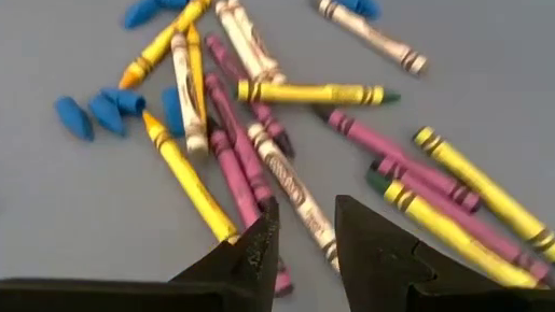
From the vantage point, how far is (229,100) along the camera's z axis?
0.589 feet

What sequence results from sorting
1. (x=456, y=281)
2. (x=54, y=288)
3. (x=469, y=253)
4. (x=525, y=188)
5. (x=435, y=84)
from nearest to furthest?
1. (x=54, y=288)
2. (x=456, y=281)
3. (x=469, y=253)
4. (x=525, y=188)
5. (x=435, y=84)

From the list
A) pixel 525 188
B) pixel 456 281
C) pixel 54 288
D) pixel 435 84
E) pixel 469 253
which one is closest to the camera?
pixel 54 288

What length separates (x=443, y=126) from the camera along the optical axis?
18.6cm

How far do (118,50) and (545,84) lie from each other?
9.90 inches

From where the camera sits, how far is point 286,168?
16.0cm

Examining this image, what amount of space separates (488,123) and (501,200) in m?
0.050

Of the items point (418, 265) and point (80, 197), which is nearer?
point (418, 265)

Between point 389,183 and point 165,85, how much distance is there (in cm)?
12.7

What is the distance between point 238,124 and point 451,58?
0.138 m

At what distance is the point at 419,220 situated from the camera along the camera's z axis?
154mm

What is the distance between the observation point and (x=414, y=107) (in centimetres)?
19.1

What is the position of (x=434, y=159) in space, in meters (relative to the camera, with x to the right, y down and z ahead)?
(0.077, 0.002, 0.174)

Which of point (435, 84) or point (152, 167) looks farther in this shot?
point (435, 84)

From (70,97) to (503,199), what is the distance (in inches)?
8.58

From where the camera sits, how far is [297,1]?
9.16 inches

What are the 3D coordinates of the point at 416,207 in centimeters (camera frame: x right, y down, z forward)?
(6.1, 2.2, 15.5)

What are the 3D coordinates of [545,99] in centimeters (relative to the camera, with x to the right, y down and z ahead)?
(15.2, -3.2, 20.0)

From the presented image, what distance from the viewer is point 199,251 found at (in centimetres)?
14.4

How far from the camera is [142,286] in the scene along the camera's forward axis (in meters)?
0.034

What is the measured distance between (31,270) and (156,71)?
114mm

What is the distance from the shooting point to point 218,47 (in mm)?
198

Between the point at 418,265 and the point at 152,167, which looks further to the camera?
the point at 152,167
